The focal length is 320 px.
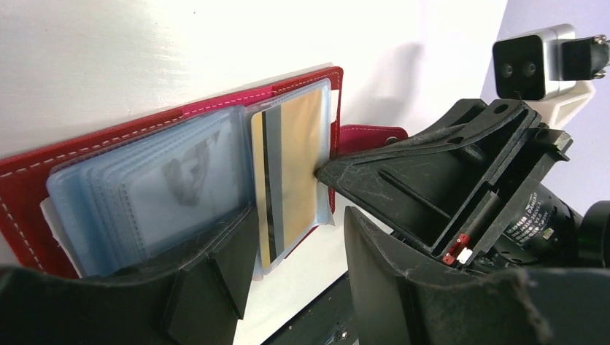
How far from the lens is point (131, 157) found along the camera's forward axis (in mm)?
96

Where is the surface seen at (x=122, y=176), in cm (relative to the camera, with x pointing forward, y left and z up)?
(9.2, 5.3, -0.1)

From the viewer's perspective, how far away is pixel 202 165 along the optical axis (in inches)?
4.64

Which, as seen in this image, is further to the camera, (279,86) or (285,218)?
(285,218)

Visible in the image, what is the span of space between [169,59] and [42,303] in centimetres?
8.8

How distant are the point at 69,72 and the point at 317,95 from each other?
4.23 inches

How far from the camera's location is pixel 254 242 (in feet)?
0.468

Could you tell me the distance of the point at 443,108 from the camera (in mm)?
402

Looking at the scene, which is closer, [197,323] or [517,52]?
[197,323]

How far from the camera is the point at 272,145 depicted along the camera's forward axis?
14.6 cm

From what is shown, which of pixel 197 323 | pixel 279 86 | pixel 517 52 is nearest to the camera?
pixel 197 323

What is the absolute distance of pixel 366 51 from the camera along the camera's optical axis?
0.208 meters

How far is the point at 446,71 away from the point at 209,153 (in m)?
0.337

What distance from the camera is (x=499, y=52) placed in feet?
0.716

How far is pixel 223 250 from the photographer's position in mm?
96

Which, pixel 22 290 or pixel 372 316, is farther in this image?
pixel 372 316

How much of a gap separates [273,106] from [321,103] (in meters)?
0.039

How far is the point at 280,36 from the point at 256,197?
7.3 centimetres

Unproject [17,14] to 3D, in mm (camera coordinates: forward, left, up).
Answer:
(74, 67, 37)

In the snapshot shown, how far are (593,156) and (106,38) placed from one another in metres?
0.709

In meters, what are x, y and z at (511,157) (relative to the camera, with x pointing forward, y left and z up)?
(0.176, -0.117, 0.008)

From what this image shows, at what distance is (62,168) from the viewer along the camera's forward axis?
8.8cm

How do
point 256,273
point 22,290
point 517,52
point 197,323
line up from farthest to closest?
point 517,52, point 256,273, point 197,323, point 22,290
